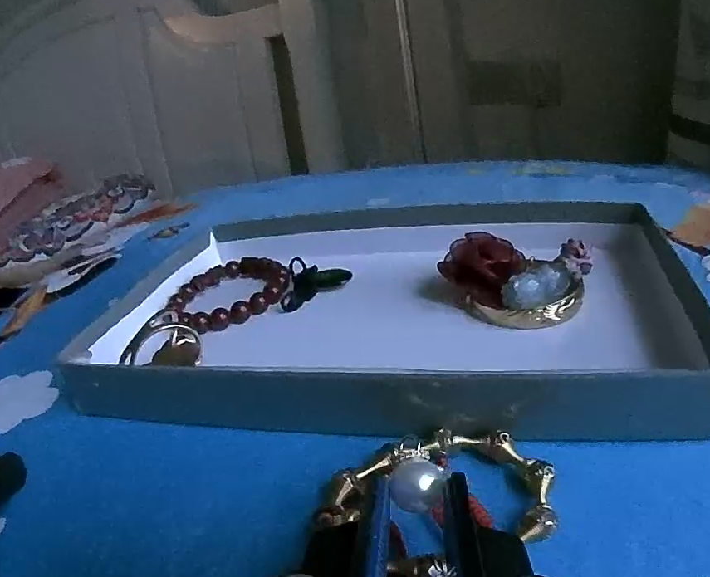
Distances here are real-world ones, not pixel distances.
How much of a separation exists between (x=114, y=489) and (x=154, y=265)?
0.891ft

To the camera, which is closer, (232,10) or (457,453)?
(457,453)

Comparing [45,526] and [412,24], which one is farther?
[412,24]

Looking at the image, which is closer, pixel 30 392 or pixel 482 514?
pixel 482 514

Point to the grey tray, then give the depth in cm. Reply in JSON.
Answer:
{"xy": [395, 409], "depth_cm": 17.6}

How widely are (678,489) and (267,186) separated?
523 millimetres

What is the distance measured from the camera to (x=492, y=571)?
0.231 feet

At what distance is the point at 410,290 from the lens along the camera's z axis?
0.283 m

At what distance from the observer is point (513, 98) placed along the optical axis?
91.9 centimetres

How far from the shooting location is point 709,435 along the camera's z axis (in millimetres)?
146

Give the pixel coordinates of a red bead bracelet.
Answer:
[228, 295]

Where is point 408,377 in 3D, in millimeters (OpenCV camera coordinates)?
(18, 29, 168)

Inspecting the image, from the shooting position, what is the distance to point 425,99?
0.970 meters

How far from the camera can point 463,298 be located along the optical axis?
0.873ft

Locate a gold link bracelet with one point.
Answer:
(532, 481)

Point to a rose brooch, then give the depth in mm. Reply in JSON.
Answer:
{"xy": [511, 281], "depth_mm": 233}

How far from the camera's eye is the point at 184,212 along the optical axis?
549 mm

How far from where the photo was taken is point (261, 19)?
961 mm

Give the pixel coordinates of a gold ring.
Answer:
(165, 344)

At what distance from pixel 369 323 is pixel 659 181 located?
0.357 m

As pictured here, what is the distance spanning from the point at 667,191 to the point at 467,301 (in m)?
0.286

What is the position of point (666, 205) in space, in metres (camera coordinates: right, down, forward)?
(0.254, -0.078, 0.367)
